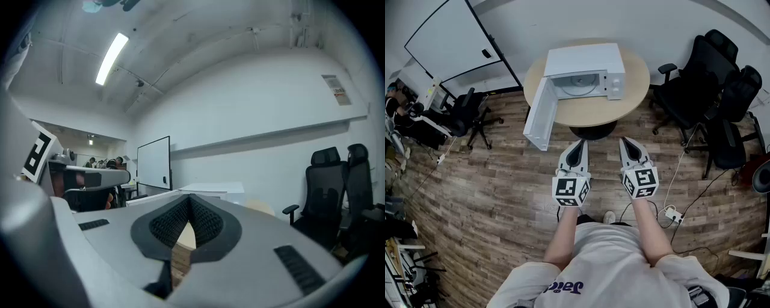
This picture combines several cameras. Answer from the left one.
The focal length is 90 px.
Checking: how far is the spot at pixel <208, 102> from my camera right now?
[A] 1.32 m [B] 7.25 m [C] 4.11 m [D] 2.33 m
[A]
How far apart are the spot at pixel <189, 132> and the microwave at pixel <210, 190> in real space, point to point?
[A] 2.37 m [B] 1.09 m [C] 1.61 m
[B]
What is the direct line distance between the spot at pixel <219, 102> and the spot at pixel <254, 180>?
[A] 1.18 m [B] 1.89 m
[A]
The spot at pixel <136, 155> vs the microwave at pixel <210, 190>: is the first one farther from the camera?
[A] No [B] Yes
[B]
